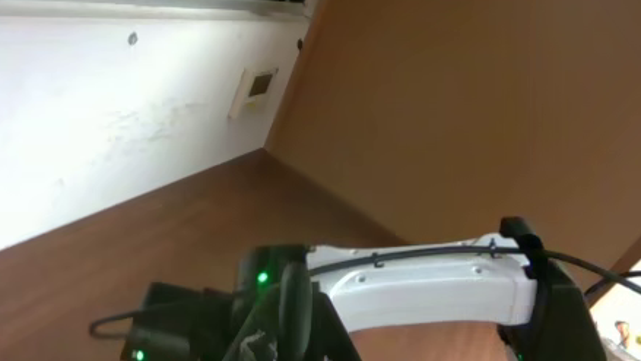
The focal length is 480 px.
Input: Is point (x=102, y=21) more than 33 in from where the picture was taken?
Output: No.
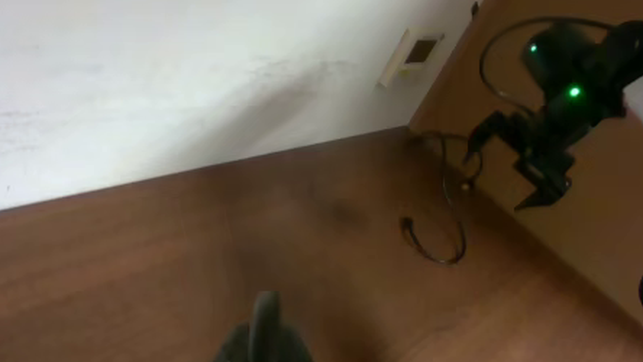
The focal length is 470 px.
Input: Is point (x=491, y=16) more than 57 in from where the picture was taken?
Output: No.
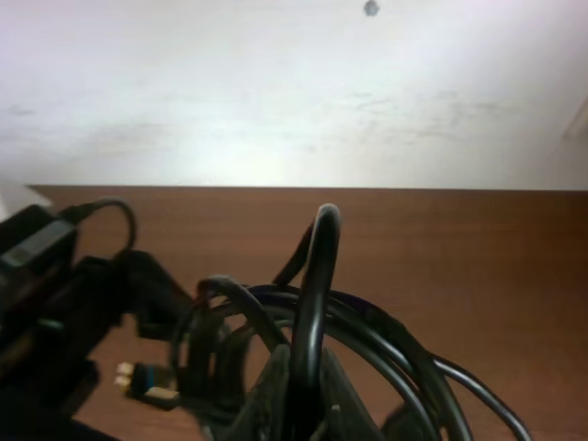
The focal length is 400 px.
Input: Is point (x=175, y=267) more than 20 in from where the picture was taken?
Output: Yes.
